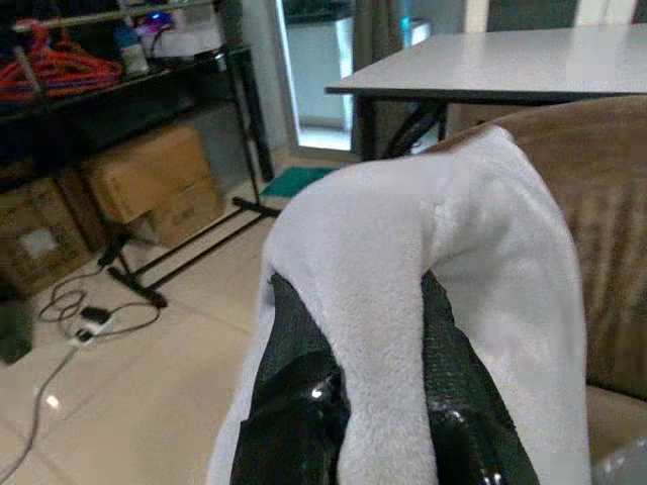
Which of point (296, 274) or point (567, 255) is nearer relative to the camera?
point (296, 274)

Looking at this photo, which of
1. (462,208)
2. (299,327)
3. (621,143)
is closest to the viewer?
(299,327)

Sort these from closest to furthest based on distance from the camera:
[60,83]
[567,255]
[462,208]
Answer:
[462,208] → [567,255] → [60,83]

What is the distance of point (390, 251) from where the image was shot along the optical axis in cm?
6.7

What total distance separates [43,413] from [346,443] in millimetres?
1324

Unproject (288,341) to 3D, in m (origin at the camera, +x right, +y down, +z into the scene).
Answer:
(-0.005, 0.016, 0.063)

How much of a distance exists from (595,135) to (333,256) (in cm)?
57.6

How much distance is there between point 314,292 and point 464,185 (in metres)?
0.054

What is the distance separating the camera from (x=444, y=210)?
8.9 centimetres

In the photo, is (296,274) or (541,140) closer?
(296,274)

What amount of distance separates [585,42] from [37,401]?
1.603 meters

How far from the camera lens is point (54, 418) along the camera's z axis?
3.460 feet

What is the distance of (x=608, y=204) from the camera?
49.8cm

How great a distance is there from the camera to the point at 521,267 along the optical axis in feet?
0.380

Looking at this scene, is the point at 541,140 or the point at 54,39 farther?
the point at 54,39

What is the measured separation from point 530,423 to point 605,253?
499mm

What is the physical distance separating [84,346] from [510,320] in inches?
55.71

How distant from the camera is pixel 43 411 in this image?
107.7cm

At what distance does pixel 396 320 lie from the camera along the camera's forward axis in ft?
0.198

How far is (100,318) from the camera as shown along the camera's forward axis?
4.165 feet

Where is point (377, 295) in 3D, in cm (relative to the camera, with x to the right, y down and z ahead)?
(0.8, 0.9, 6.2)

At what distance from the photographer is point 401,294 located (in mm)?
63

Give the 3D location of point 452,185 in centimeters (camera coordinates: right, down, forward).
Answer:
(3.0, -1.2, 9.7)
